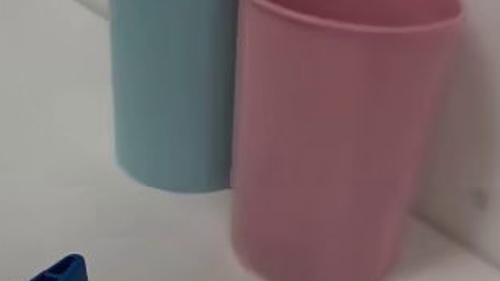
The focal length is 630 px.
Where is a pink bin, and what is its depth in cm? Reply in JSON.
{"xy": [337, 93], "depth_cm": 40.4}
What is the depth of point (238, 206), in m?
0.49
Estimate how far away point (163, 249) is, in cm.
49.6
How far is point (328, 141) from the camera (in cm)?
42.2
